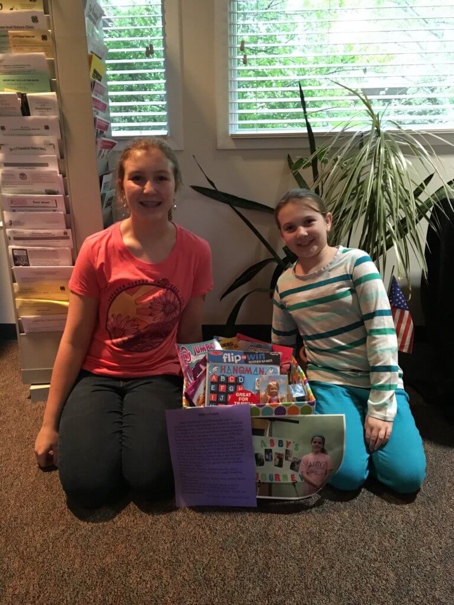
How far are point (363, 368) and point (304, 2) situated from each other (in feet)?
4.59

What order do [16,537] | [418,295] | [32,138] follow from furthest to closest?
[418,295] → [32,138] → [16,537]

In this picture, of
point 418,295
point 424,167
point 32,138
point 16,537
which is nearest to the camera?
point 16,537

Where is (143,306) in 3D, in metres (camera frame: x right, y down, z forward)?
(-0.24, 0.01, 1.20)

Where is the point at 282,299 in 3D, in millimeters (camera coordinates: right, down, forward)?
(169, -10, 1265)

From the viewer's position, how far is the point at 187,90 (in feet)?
5.45

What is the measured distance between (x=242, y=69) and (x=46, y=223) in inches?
38.0

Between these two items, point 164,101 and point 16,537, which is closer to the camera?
point 16,537

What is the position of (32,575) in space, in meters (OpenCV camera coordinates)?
(-0.42, 0.59, 0.90)

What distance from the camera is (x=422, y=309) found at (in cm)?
178

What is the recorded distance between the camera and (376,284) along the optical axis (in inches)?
44.3

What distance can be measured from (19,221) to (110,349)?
533 mm

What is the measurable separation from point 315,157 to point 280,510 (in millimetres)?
1145

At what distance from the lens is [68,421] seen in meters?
1.12

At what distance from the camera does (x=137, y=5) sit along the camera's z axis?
5.26ft

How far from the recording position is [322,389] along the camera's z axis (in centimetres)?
123

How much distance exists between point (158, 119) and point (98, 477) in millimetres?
1377

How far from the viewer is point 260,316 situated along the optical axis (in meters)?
1.96

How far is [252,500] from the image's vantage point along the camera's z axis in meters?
1.06

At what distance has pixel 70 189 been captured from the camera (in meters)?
1.34

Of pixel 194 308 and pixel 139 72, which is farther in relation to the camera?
pixel 139 72

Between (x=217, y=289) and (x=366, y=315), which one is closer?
(x=366, y=315)

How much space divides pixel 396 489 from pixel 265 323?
39.1 inches
